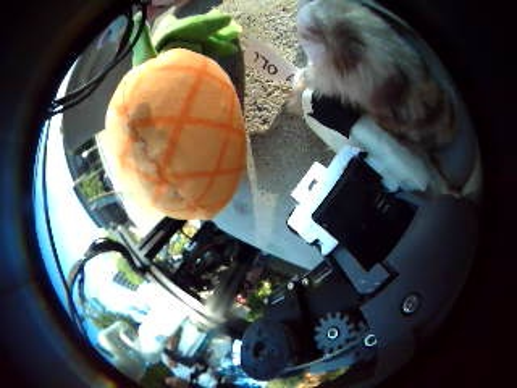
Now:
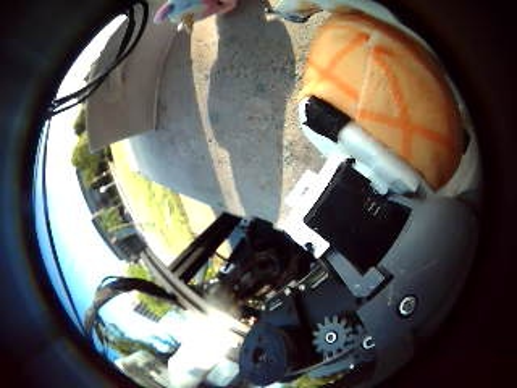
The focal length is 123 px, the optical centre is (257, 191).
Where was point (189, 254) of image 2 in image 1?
[154, 235]
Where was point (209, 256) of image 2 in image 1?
[169, 237]
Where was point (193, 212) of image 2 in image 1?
hidden
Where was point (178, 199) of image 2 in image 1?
hidden
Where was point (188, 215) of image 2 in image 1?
hidden
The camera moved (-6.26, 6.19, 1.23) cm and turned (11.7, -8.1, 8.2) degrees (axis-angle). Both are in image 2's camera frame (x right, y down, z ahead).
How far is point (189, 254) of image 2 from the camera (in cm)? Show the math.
Match in image 1: (154, 235)
Lens distortion: too large to triangulate
Depth by eye: about 25.3 cm
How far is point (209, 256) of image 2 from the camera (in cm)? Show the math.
Match in image 1: (169, 237)
Lens distortion: too large to triangulate
Depth by eye: about 28.1 cm
